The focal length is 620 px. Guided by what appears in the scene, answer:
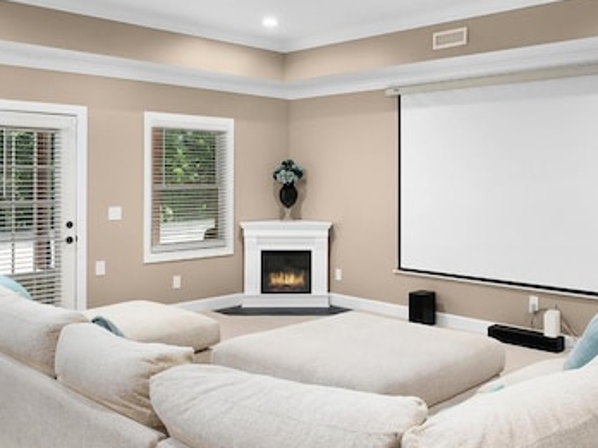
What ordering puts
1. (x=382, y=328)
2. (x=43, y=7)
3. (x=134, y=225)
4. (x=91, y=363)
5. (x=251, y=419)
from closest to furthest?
(x=251, y=419), (x=91, y=363), (x=382, y=328), (x=43, y=7), (x=134, y=225)

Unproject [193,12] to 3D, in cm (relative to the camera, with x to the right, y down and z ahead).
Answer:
(-94, -192, 566)

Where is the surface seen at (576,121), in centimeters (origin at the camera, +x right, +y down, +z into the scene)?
(230, -85, 487)

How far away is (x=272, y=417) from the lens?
1358mm

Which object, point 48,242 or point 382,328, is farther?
point 48,242

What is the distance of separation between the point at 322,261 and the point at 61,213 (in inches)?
105

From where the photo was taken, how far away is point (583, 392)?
137 cm

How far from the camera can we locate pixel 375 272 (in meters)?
6.56

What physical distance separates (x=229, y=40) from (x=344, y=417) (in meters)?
5.65

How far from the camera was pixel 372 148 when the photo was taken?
6.50 metres

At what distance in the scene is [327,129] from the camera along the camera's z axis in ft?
22.7

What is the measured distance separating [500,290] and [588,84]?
6.44 ft

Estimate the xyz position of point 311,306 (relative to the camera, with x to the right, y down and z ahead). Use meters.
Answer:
(0.16, 0.90, 6.84)

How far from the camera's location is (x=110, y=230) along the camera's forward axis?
239 inches

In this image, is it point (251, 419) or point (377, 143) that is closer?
point (251, 419)

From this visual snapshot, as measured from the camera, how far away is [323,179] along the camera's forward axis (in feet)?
23.0

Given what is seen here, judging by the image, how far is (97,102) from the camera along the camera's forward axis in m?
5.91

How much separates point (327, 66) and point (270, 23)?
0.76 meters

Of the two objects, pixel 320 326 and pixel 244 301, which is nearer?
pixel 320 326

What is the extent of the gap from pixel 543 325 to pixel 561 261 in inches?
22.6

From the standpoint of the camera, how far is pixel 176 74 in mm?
6314

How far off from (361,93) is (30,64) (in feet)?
10.3

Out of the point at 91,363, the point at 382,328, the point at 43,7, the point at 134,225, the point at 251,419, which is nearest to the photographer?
the point at 251,419
